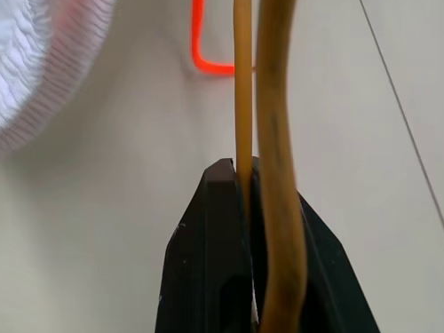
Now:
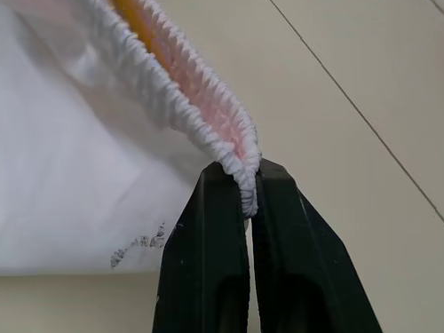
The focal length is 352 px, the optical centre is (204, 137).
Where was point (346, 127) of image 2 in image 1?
[402, 172]
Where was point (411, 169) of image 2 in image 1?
out of view
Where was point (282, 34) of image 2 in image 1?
[364, 47]
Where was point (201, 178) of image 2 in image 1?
on the gripper
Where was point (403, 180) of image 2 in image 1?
[443, 244]
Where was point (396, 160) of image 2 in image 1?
[442, 220]
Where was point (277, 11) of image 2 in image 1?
[365, 18]
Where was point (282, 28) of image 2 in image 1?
[366, 40]
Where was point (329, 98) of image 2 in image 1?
[393, 134]
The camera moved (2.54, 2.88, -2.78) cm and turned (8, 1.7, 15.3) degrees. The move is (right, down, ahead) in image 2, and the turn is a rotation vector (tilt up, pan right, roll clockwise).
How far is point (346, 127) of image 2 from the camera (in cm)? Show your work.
Same point in image 1: (402, 172)
Lens distortion: small
Corrected for the turn = (402, 172) rotated by (-8, -1.7, -15.3) degrees = (400, 168)
Shift in x = 400 − 346 = 54 px
Pixels from centre = 400 − 204 = 196 px
Depth = (focal length × move right − pixels from centre × move ahead) / shift = (352 × 2.54 − 196 × (-2.78)) / 54 = (894.08 − (-544.88)) / 54 = 1438.96 / 54 = 26.6 cm
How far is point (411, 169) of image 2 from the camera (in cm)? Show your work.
Same point in image 1: out of view, so can't triangulate
Estimated depth ≈ 26.8 cm
